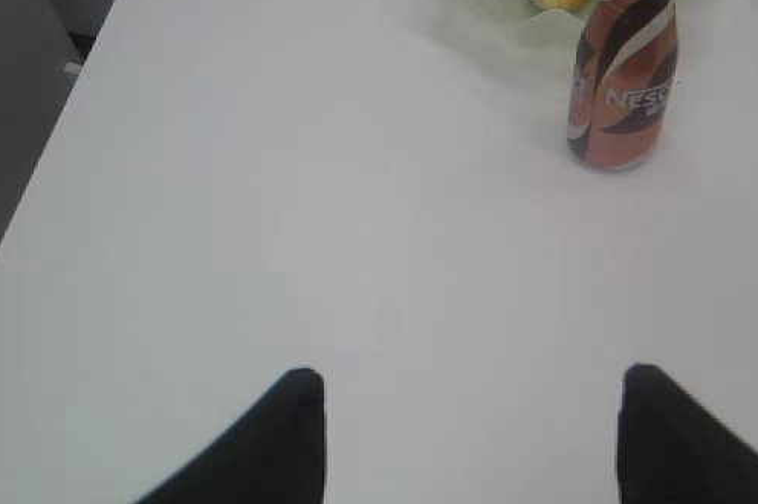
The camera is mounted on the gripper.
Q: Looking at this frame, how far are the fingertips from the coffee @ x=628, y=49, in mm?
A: 321 mm away.
